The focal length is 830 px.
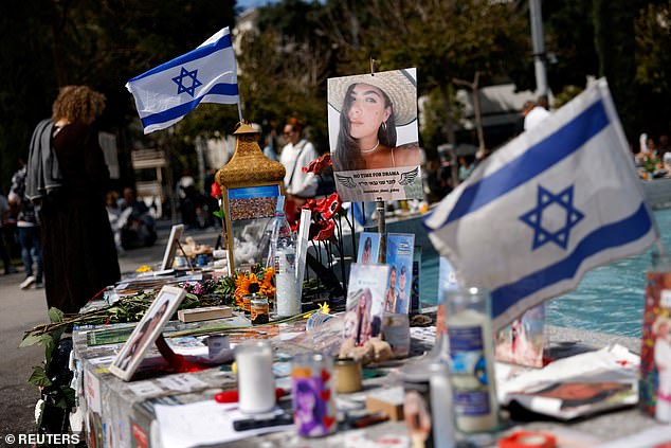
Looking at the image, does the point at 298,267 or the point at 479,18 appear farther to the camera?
the point at 479,18

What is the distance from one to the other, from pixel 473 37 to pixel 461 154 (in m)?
17.8

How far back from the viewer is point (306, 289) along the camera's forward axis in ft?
15.4

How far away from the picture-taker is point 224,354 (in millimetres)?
3057

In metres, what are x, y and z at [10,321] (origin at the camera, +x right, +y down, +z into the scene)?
(-3.23, 0.97, 8.25)

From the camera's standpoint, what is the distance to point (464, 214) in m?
2.28

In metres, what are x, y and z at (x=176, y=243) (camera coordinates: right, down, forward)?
(-1.25, 0.15, 6.51)

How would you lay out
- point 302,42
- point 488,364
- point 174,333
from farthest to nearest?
point 302,42
point 174,333
point 488,364

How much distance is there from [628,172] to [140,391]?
5.49 ft

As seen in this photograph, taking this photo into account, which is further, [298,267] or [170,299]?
[298,267]

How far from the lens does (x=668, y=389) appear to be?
79.0 inches

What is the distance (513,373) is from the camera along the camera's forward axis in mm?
2611

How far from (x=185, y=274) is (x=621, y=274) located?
4.74 meters

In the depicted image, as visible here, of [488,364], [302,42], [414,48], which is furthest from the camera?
[302,42]

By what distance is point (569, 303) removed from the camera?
7215mm

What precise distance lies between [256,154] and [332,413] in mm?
3329

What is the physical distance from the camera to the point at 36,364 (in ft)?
19.7

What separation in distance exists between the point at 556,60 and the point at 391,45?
591 cm

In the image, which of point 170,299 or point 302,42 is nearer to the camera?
point 170,299

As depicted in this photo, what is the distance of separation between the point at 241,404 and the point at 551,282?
945 millimetres

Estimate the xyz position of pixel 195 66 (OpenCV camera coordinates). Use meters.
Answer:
(-0.91, -1.03, 5.42)

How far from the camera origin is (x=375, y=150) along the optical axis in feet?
13.3

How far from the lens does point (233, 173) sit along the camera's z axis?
5172mm
